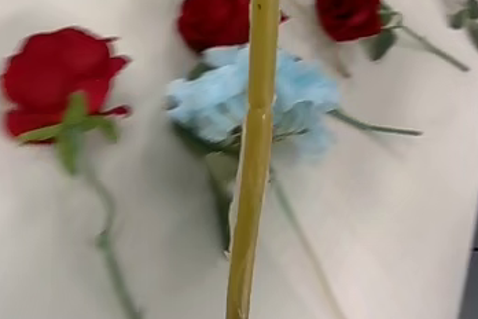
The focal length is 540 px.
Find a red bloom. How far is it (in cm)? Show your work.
Location: (43, 79)
Edges: (2, 90), (123, 65)
Span in the image = sqrt((123 - 2)**2 + (90 - 65)**2) = 124 px
Physical span ~ 7.9 cm
Distance from the camera = focal length * physical span / span in the image = 540 * 7.9 / 124 = 34.4 cm
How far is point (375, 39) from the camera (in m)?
0.675
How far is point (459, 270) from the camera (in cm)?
59.5
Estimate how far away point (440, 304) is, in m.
0.555
